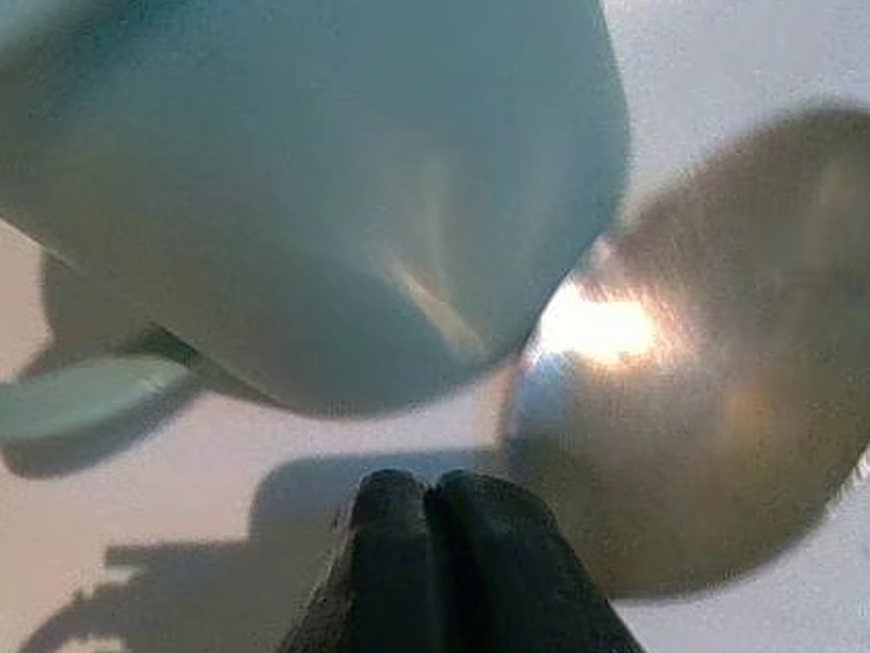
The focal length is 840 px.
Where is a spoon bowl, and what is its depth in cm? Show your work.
Location: (732, 352)
Edge pixels: (627, 231), (859, 469)
Size in pixels = √((859 - 627)² + (469 - 231)²) = 332 px
True size ≈ 4.4 cm
Distance from the camera = focal length · true size / size in pixels = 840 · 4.4 / 332 = 11.1 cm
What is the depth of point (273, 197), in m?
0.085
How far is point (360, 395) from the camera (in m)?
0.125
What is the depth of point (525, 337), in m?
0.122
